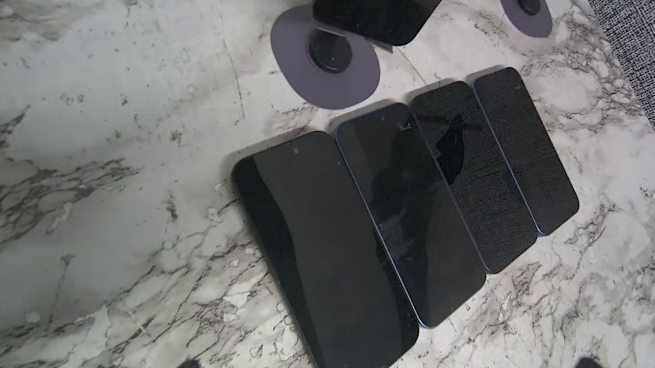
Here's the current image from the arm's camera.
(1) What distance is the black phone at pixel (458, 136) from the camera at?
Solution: 318 millimetres
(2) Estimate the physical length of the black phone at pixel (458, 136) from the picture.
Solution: 145 millimetres
